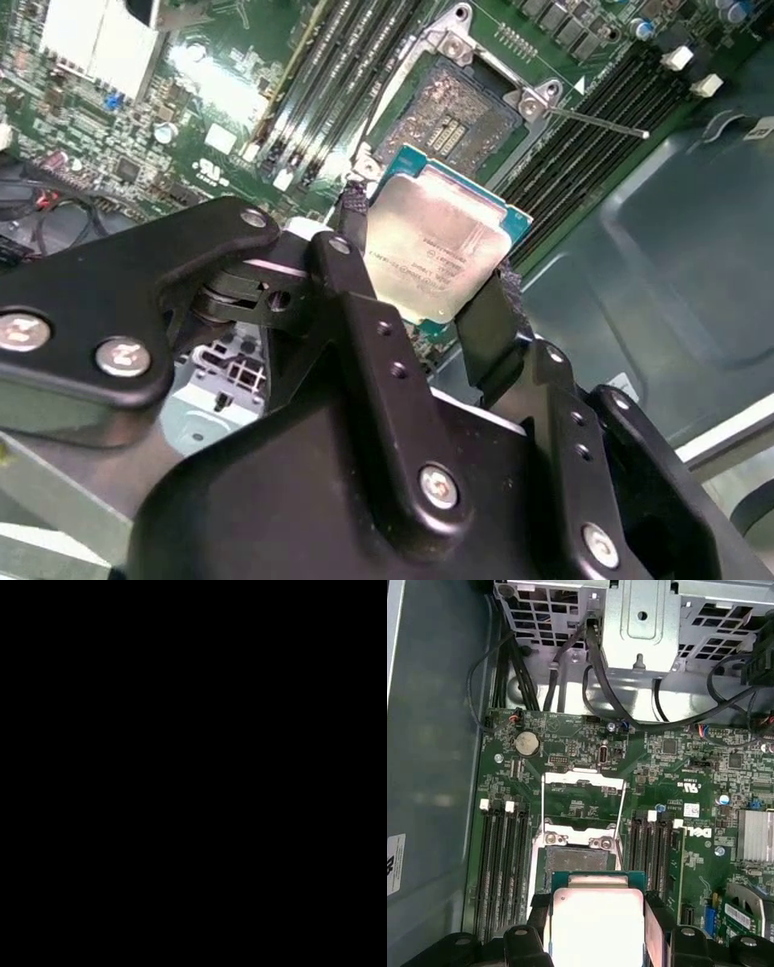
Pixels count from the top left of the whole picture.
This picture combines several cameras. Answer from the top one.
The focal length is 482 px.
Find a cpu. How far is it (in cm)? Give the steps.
Location: (451, 229)
Endpoints: (369, 208), (487, 278)
Apparent size = √((487 - 369)² + (278 - 208)²) = 137 px
True size ≈ 4.2 cm
Distance from the camera = focal length × true size / apparent size = 482 × 4.2 / 137 = 14.8 cm
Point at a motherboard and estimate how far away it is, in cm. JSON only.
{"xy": [180, 146], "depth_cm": 25.2}
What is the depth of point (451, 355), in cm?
31.9
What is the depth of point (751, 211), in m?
0.181
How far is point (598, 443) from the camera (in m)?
0.090
